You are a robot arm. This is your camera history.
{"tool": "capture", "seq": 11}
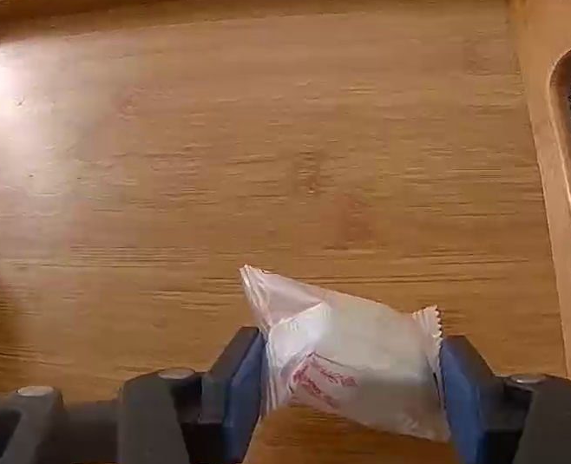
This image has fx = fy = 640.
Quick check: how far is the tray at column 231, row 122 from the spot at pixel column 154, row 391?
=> 0.170 m
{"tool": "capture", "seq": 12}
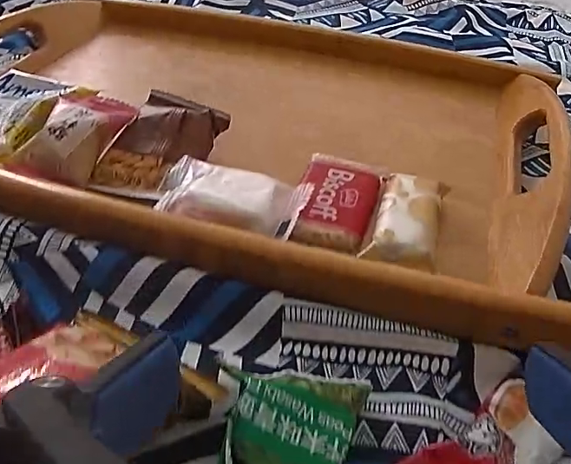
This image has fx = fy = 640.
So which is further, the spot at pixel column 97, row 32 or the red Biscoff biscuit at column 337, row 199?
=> The spot at pixel column 97, row 32
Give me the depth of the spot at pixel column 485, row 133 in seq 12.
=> 0.358 m
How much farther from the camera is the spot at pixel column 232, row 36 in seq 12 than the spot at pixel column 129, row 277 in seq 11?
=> 0.236 m
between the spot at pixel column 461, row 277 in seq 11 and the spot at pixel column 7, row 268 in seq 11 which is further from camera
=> The spot at pixel column 7, row 268 in seq 11
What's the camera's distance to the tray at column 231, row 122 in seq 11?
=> 0.248 m
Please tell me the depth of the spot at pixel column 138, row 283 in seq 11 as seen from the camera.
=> 0.212 m
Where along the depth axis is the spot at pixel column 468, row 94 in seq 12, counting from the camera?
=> 0.398 m
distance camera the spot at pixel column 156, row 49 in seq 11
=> 0.284 m
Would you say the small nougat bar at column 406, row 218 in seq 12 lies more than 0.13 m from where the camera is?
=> Yes
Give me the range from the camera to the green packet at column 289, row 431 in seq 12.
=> 0.177 m
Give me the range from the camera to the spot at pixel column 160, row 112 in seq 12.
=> 0.311 m
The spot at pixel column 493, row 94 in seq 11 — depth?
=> 0.233 m
